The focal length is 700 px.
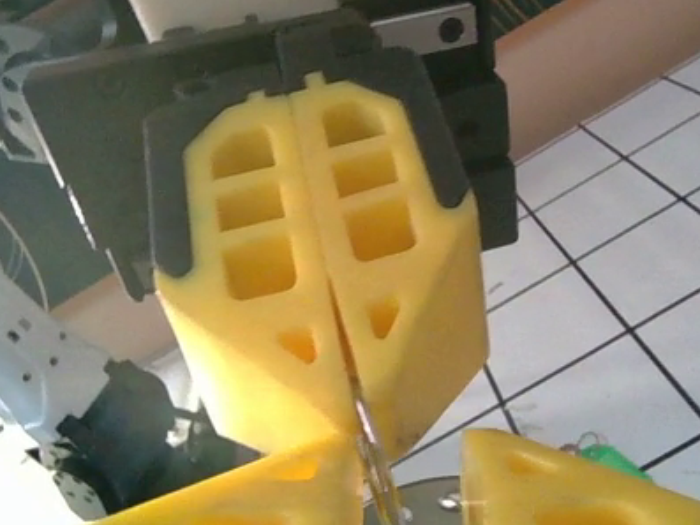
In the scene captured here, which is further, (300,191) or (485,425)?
(485,425)

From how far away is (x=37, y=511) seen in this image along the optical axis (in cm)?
69.8

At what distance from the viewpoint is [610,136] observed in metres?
0.67

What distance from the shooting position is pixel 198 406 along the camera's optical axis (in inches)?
27.52

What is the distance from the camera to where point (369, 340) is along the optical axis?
0.323 ft

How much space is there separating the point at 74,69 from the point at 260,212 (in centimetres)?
5.3

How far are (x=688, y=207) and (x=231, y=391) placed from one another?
20.02 inches

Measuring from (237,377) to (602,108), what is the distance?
758 mm

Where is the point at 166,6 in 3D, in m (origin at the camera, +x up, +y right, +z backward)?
(0.055, -0.039, -0.148)

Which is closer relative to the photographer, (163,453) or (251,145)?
(251,145)

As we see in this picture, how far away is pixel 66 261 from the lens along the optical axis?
0.79 metres

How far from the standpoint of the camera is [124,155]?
5.88 inches

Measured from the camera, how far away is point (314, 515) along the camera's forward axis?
0.233 ft

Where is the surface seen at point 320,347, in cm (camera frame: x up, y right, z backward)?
(-1.2, -0.4, -9.9)

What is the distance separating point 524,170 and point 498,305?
205 millimetres

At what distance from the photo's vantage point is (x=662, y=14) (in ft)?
2.39

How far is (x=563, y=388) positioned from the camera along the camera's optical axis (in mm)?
460

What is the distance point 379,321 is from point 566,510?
0.04 metres

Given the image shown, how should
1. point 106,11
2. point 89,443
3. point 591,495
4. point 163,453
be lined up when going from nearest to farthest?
point 591,495, point 106,11, point 89,443, point 163,453

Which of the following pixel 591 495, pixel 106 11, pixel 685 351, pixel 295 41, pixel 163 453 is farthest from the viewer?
pixel 163 453

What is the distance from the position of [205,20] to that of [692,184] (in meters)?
0.50

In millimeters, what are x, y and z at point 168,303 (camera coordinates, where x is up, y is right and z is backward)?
(-6, -27, -105)

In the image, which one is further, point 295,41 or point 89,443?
point 89,443
